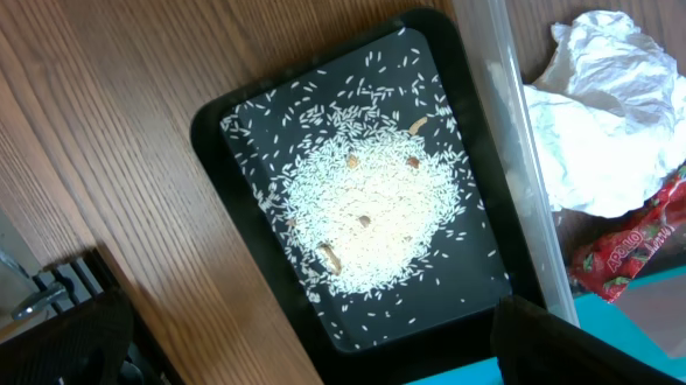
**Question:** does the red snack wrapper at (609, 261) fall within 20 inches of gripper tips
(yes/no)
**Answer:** yes

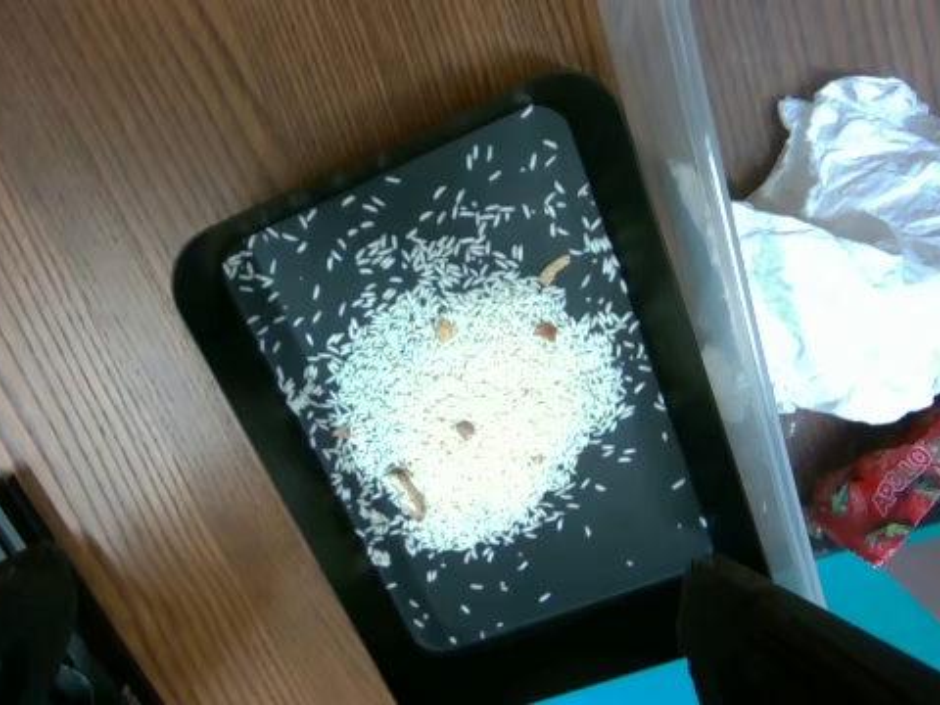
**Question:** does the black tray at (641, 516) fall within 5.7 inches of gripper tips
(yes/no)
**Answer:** no

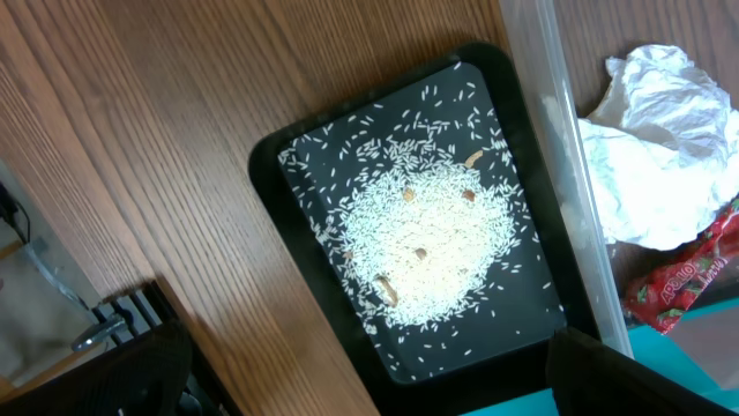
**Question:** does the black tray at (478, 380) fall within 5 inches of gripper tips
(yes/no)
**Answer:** no

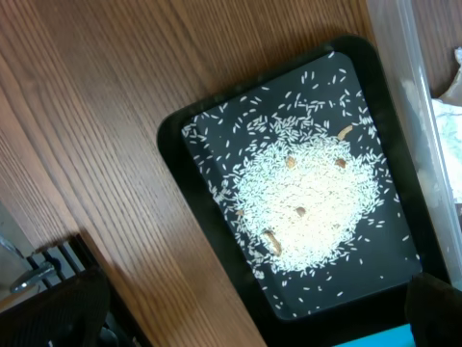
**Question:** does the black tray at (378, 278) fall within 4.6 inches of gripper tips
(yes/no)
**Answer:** no

